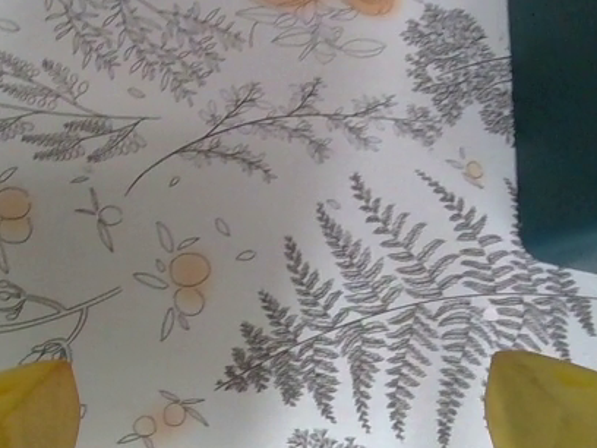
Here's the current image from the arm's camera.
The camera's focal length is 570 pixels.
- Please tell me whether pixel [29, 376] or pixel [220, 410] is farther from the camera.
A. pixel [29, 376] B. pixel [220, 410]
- B
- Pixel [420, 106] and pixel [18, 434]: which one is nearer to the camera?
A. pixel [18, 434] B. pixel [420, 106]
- A
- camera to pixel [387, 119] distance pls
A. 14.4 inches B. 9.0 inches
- B
